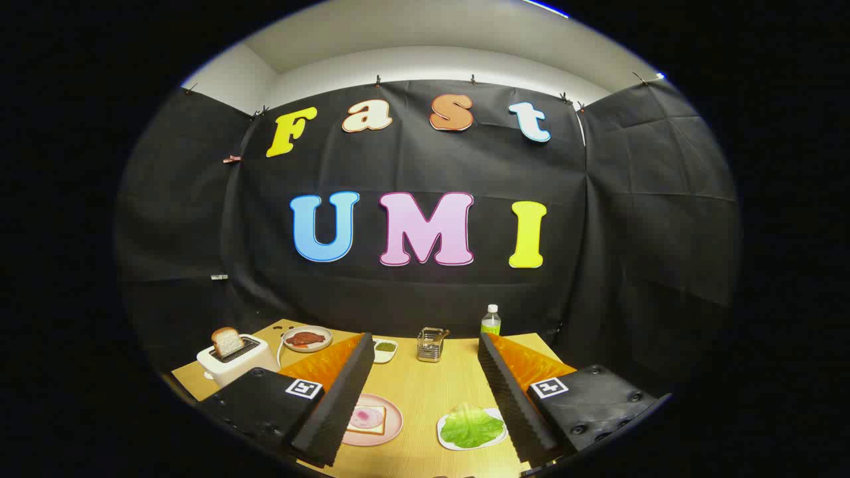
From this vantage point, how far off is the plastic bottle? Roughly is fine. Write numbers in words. sixty-one centimetres
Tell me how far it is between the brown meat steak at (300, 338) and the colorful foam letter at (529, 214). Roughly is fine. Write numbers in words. one hundred nine centimetres
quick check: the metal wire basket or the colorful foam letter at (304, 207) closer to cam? the metal wire basket
